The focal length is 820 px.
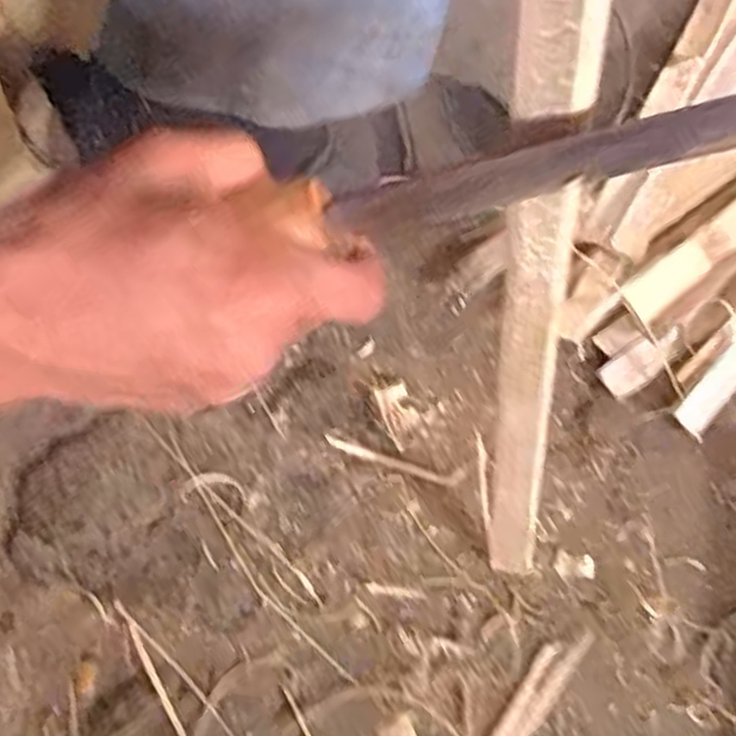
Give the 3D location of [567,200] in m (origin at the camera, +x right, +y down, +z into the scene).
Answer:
(0.065, -0.055, 0.265)

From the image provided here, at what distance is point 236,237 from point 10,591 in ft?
1.07

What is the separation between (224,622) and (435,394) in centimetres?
18.0

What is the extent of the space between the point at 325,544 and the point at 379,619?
2.04 inches

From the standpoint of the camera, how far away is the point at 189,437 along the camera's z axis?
1.621ft

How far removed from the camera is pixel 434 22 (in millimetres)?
421

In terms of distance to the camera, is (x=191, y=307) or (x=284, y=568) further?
(x=284, y=568)

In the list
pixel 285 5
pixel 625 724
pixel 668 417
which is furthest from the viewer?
pixel 668 417

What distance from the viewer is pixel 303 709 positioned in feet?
1.48

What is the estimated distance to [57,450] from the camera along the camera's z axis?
19.65 inches

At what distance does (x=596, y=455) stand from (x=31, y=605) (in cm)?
33.9

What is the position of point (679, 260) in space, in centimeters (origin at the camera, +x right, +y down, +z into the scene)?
(24.6, -8.5, 63.5)

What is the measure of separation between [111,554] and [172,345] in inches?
10.79

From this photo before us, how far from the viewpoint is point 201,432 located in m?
0.50

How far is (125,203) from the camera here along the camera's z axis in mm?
244

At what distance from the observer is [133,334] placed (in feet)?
0.78

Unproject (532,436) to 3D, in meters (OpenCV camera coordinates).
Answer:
(0.075, 0.031, 0.367)

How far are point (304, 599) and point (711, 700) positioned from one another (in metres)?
0.23

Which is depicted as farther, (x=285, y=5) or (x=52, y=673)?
(x=52, y=673)

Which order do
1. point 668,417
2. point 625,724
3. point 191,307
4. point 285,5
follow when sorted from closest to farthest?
point 191,307
point 285,5
point 625,724
point 668,417

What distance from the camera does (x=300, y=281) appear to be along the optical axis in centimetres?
25.1

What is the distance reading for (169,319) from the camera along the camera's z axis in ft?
0.78
